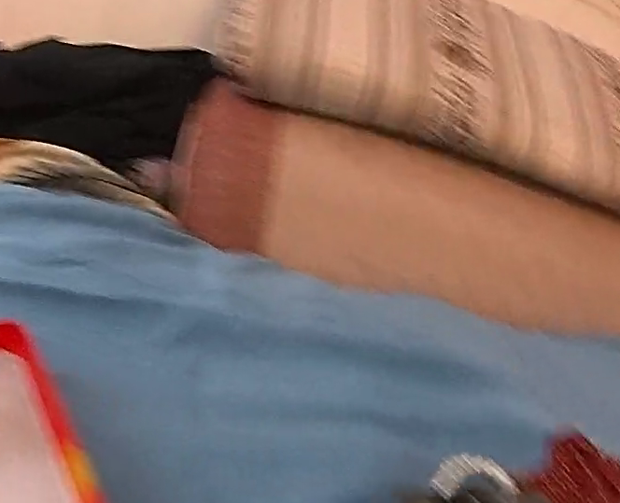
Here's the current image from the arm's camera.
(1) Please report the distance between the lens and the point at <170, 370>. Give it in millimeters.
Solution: 363
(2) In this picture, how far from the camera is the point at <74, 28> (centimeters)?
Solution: 82.1
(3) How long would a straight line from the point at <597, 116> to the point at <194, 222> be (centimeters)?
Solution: 53.5
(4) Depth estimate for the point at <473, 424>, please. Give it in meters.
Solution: 0.400
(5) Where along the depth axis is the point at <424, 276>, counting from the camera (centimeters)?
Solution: 67.0
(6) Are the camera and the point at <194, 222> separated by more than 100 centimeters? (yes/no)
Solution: no
